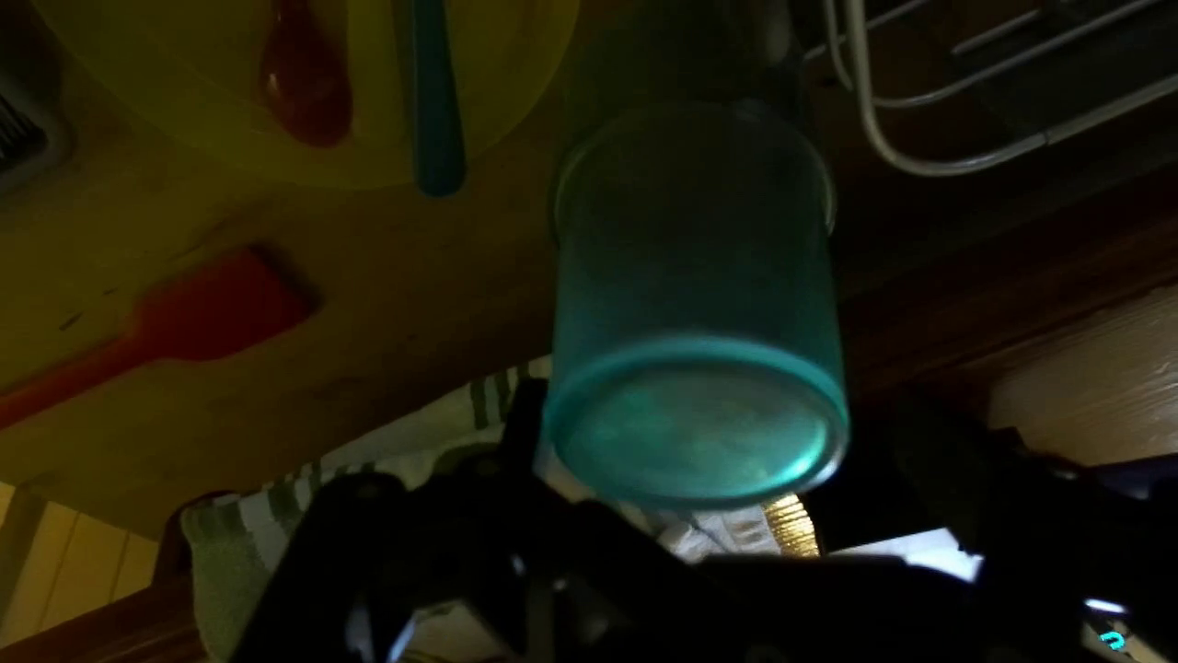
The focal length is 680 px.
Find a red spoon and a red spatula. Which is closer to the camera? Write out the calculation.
Red spoon: pixel (308, 84), depth ≈ 27.1 cm
Red spatula: pixel (222, 308), depth ≈ 35.3 cm
Compare the depths: 27.1 < 35.3
Closer: red spoon
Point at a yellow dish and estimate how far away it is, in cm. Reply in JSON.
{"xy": [202, 84], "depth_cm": 26.5}
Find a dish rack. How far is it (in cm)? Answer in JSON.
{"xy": [938, 168], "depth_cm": 21.9}
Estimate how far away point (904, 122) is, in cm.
31.6
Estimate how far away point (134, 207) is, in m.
0.303
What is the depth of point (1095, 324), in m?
0.238
